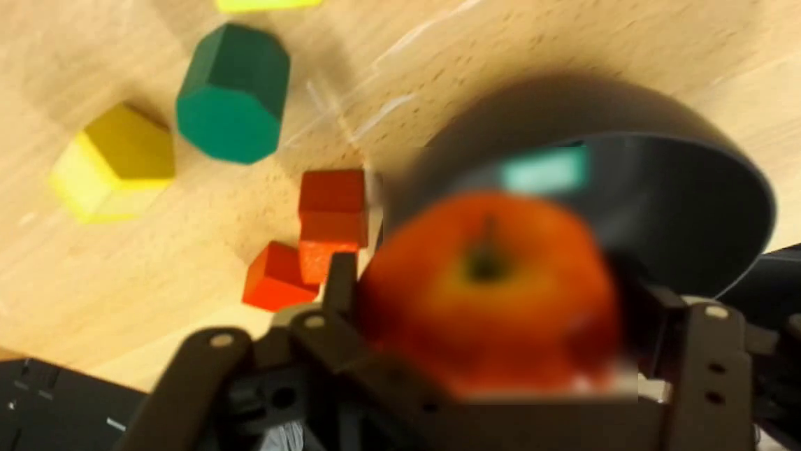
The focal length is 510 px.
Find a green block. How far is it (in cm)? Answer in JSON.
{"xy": [232, 95], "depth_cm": 18.5}
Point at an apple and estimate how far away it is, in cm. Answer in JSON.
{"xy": [487, 298], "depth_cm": 12.8}
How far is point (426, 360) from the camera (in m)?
0.126
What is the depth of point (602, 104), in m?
0.179
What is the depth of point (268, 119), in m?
0.195
